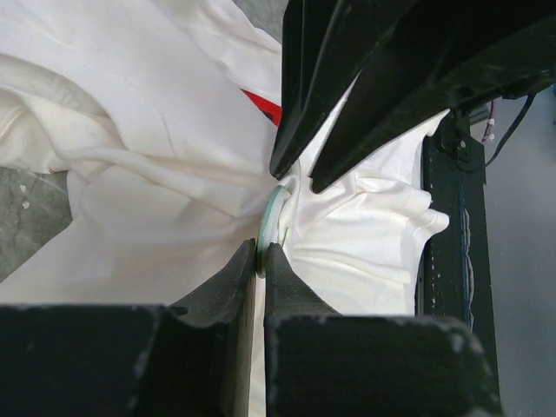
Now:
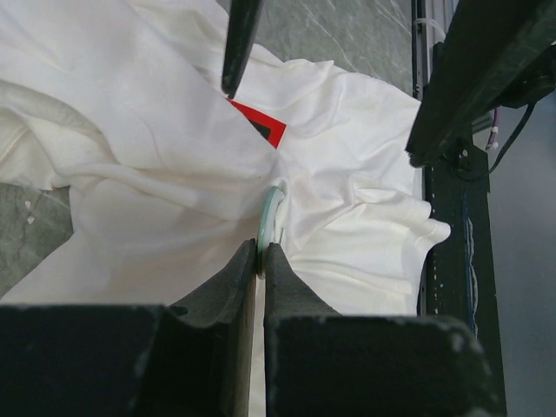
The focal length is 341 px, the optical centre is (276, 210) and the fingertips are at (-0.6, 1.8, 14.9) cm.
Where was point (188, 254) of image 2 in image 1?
[192, 247]
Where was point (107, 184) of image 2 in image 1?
[115, 171]
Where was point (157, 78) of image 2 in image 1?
[164, 57]
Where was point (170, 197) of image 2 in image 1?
[177, 187]
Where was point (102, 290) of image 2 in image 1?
[103, 282]
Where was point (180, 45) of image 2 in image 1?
[183, 26]
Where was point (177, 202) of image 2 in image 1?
[184, 193]
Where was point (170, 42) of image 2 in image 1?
[174, 21]
